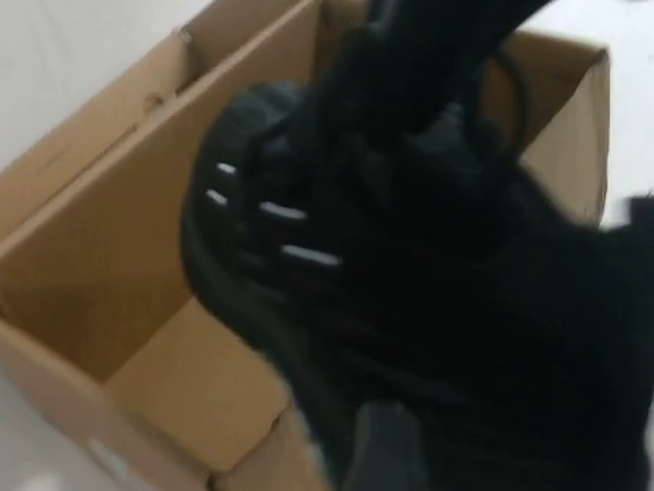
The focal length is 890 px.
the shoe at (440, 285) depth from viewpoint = 24.2 cm
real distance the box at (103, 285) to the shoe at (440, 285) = 35.7 cm
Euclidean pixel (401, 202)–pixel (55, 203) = 31.9 cm
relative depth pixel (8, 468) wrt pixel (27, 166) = -14.6 cm
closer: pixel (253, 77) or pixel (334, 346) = Pixel (334, 346)
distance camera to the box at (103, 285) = 55.5 cm
